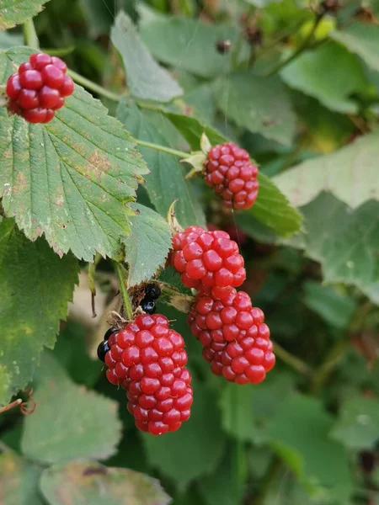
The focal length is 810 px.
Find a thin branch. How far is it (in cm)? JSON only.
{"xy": [297, 50], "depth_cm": 28.0}
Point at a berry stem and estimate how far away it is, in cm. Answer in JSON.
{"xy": [93, 282], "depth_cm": 18.0}
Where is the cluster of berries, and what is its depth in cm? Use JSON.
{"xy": [221, 305], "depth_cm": 17.5}
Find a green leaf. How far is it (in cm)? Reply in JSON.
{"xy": [268, 191], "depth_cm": 21.6}
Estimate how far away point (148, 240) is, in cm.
17.2
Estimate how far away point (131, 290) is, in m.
0.17
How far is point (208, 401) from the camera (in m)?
0.33
